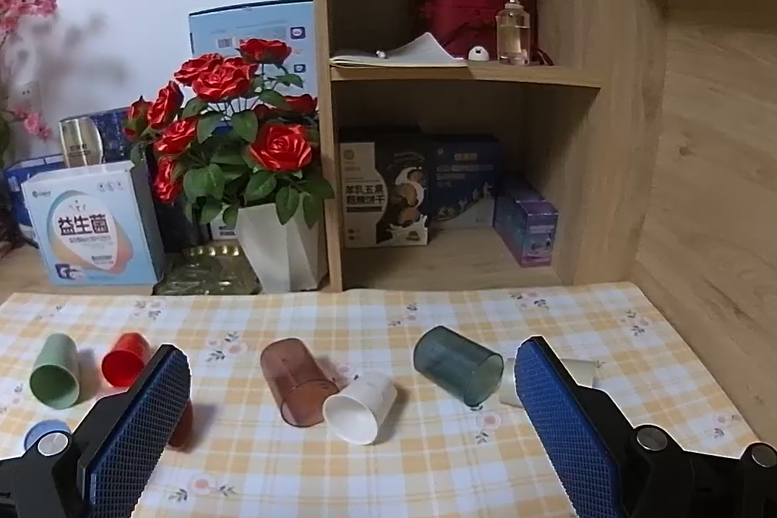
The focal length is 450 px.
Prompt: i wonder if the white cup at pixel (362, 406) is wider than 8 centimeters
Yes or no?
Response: no

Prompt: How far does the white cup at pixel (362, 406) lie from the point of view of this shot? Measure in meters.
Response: 0.427 meters

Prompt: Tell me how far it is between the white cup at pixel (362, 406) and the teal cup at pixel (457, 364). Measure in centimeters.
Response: 12.3 centimeters

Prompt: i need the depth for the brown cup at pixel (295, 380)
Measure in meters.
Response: 0.451 meters

